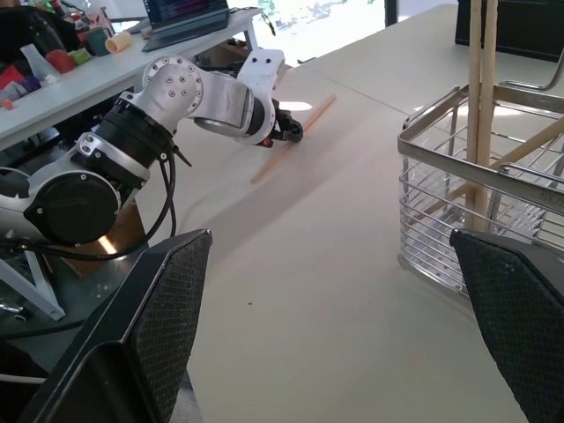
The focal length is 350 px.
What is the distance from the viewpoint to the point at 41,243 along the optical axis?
11.18 inches

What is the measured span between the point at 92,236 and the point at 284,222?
7.57 inches

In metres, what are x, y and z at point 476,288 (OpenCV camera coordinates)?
(0.051, 0.020, 0.088)

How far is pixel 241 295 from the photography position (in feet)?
1.087

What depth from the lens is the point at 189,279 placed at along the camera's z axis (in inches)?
3.22

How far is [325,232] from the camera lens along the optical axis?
0.368 metres

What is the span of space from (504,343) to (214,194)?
411 mm

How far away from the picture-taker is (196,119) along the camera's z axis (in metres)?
0.361

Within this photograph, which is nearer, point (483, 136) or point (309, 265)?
point (483, 136)

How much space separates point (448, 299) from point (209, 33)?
122.2 cm

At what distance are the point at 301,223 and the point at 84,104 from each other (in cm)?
97.5

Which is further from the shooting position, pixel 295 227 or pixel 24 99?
pixel 24 99

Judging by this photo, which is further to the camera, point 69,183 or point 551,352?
point 69,183

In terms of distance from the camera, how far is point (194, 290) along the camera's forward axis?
85mm

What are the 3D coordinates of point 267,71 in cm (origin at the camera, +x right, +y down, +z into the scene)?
(-1.2, -16.8, 41.7)

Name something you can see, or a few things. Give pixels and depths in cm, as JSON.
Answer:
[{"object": "loose chopstick", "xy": [321, 110], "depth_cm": 56.7}]

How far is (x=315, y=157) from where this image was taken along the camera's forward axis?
0.476 meters

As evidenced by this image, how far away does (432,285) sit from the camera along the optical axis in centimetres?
29.3
